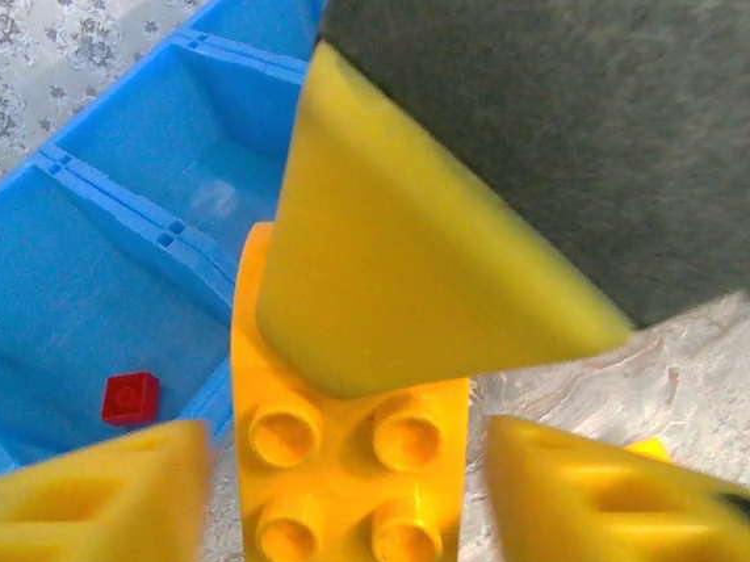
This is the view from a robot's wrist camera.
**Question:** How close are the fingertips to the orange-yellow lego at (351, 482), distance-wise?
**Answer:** I'd put it at 15 mm.

